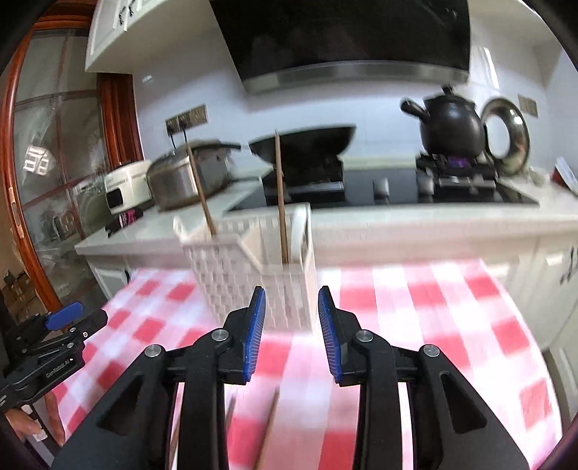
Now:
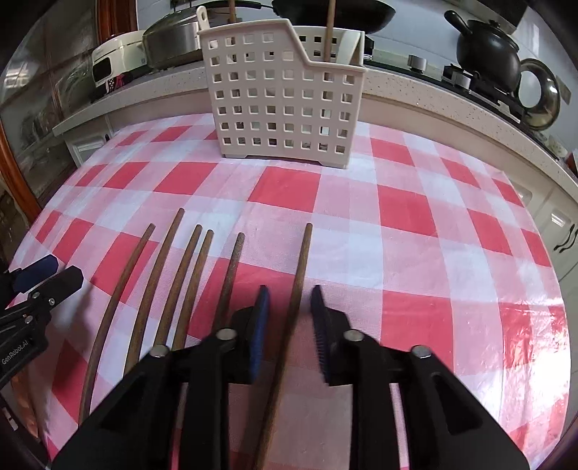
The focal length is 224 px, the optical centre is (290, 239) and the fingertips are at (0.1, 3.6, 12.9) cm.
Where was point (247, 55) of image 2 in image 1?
[219, 264]
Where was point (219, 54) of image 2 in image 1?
[199, 260]
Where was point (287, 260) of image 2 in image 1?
[262, 414]
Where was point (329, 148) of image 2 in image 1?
[295, 325]
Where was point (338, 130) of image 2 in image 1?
[297, 312]
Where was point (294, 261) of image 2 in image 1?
[266, 416]
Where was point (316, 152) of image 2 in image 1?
[286, 327]
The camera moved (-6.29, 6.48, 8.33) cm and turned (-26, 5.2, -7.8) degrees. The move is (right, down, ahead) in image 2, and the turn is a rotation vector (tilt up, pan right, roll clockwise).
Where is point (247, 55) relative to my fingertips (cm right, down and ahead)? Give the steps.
In image 1: (219, 264)
Lens distortion: too large to triangulate
Estimated depth: about 14.0 cm
Right of the camera: about -3.6 cm
Down from the camera: about -15.6 cm
Offset = (right, down, depth) - fingertips = (-3.6, -15.6, 14.0) - (0.1, 3.6, 12.9) = (-3.7, -19.2, 1.1) cm
Would closing now pinch that exact spot? no
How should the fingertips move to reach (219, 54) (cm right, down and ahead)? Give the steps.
In image 1: (199, 260)
Lens distortion: too large to triangulate
Estimated depth: about 13.8 cm
Right of the camera: about -6.2 cm
Down from the camera: about -16.2 cm
Offset = (right, down, depth) - fingertips = (-6.2, -16.2, 13.8) - (0.1, 3.6, 12.9) = (-6.3, -19.8, 0.9) cm
Would closing now pinch that exact spot? no
